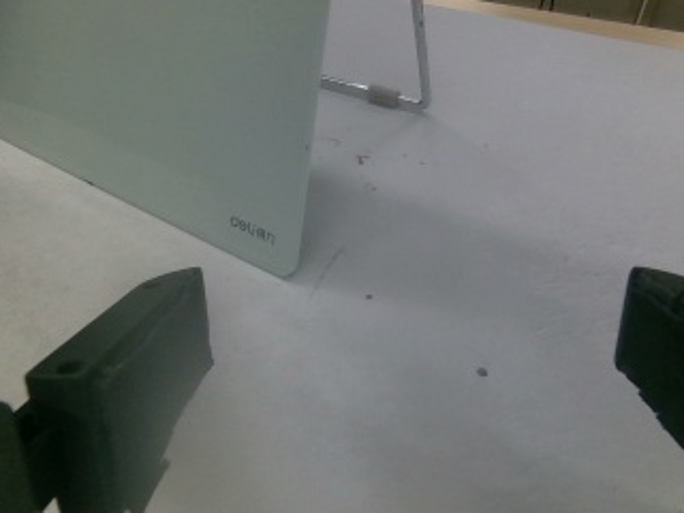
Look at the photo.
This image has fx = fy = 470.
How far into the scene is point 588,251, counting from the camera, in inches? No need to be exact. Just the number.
7
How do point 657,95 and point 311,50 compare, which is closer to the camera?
point 311,50
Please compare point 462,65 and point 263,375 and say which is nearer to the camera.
point 263,375
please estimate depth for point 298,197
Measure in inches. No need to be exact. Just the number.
6
